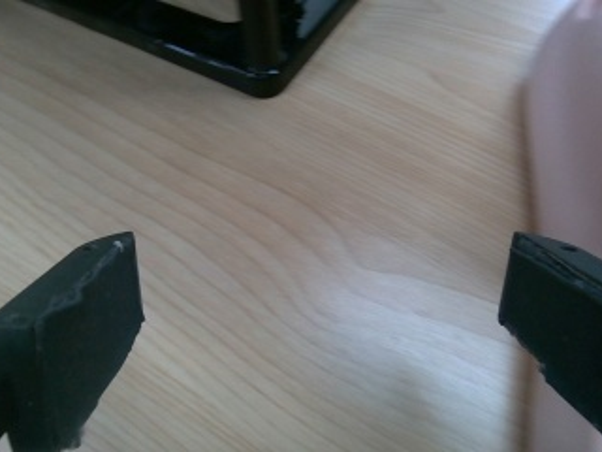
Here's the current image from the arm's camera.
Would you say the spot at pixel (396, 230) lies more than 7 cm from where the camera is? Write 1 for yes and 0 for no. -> 1
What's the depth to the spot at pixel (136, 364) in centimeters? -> 14.8 cm
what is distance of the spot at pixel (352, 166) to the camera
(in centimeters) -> 18.5 cm
